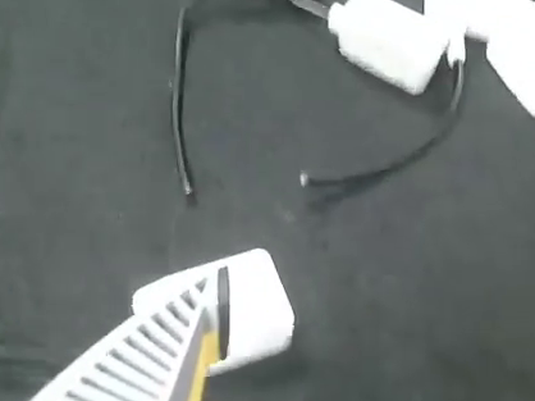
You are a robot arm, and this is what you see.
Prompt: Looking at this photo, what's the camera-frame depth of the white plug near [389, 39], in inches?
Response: 10.8 in.

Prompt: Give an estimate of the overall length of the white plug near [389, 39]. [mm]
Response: Around 58 mm long.

